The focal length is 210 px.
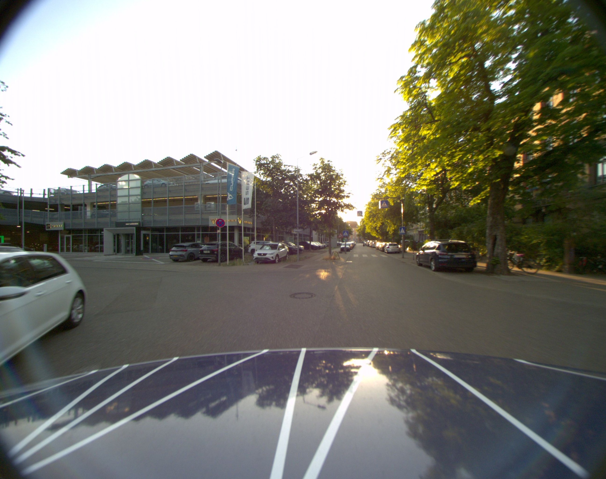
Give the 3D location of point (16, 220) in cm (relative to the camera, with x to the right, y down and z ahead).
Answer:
(-4302, -321, 3178)

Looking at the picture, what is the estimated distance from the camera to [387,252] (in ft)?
94.8

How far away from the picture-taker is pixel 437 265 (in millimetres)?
11067

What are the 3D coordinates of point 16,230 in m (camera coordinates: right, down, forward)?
(-71.61, -2.90, 53.05)

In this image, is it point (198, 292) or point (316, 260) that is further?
point (316, 260)

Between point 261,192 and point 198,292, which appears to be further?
point 261,192

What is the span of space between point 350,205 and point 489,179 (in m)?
8.92

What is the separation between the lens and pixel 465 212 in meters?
20.9

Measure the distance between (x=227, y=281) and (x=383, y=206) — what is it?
58.2ft

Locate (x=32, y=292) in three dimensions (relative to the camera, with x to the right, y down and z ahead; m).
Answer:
(-3.81, 0.71, 2.98)

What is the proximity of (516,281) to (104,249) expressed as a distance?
40.4 meters

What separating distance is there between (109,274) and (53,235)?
203 ft

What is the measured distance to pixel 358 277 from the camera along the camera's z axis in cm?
977

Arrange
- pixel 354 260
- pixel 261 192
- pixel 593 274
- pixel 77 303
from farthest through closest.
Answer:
pixel 261 192
pixel 354 260
pixel 593 274
pixel 77 303

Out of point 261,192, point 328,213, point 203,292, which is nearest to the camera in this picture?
point 203,292

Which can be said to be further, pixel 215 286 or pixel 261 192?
pixel 261 192

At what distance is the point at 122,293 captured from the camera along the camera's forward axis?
23.5ft

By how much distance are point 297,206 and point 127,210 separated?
2026cm

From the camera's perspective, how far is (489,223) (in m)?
10.1

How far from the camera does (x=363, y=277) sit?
31.9ft

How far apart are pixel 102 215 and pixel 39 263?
1215 inches

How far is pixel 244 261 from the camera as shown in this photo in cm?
1756

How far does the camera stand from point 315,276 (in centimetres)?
1039
